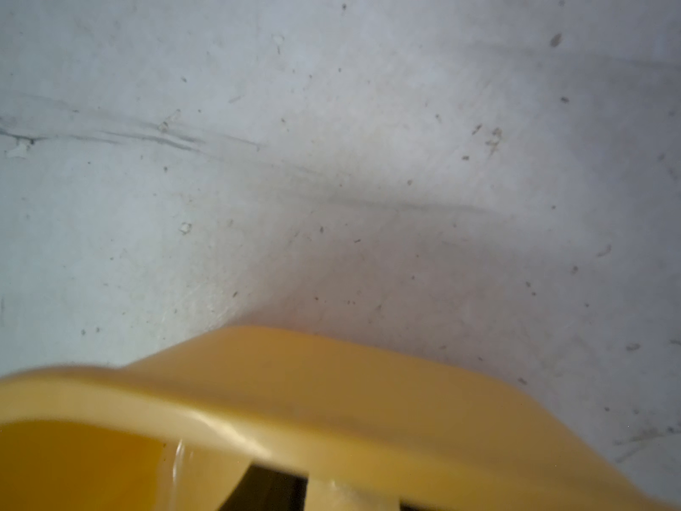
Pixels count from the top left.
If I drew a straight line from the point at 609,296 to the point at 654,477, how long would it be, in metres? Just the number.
0.058
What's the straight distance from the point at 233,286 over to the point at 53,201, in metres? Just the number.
0.079
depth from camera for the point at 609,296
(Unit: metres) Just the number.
0.090
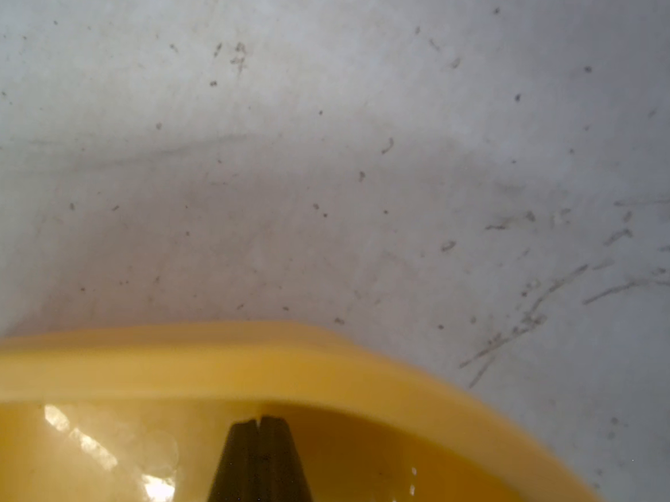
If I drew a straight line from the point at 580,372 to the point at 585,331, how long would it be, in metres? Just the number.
0.010
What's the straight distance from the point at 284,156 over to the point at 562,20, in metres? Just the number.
0.082
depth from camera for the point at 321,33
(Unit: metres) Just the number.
0.107
